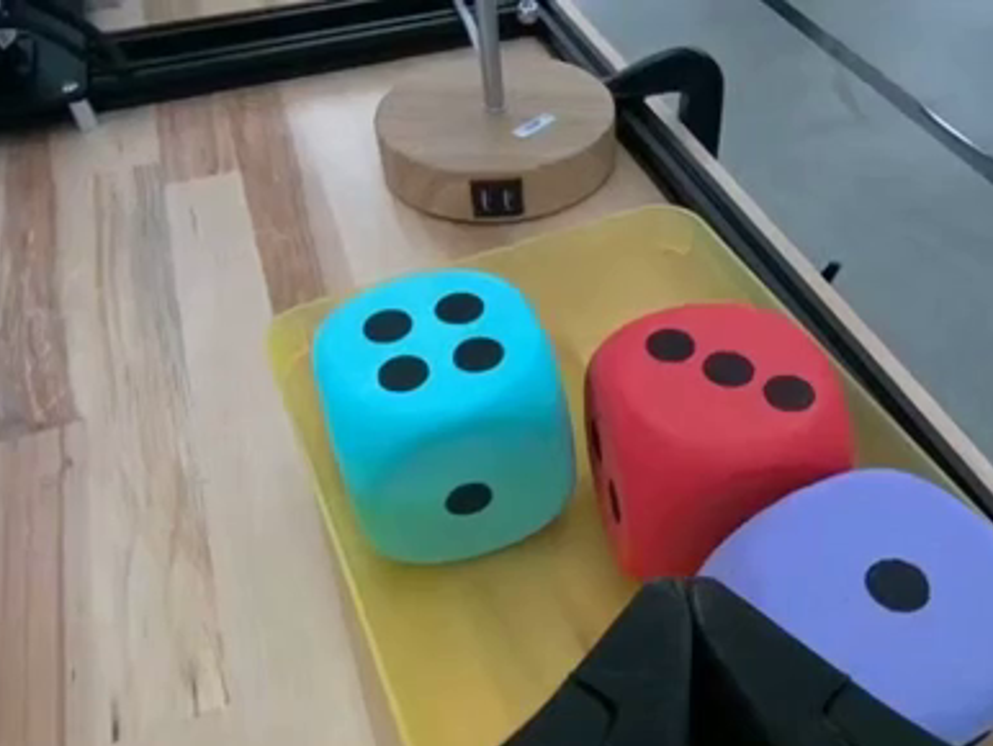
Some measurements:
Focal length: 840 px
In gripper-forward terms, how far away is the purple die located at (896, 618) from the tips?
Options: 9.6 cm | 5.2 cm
9.6 cm
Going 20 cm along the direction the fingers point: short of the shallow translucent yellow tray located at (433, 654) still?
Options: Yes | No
No
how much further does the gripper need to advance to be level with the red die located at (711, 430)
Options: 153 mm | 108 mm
153 mm
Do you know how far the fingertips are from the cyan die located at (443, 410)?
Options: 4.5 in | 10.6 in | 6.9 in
6.9 in
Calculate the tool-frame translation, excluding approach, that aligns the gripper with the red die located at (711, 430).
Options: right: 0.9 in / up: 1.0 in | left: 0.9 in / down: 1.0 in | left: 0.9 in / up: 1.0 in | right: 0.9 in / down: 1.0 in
right: 0.9 in / down: 1.0 in
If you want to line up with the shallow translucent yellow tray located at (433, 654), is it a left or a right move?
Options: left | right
left
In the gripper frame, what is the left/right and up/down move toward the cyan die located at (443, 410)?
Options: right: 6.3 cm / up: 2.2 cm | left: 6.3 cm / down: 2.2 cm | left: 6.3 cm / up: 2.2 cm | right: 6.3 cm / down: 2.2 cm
left: 6.3 cm / down: 2.2 cm
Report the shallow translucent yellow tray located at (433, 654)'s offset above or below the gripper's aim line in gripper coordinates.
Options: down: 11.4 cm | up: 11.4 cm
down: 11.4 cm
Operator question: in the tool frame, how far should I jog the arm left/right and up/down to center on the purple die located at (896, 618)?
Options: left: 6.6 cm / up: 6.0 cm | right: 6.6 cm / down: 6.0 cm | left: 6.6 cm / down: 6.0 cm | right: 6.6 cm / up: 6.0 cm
right: 6.6 cm / down: 6.0 cm
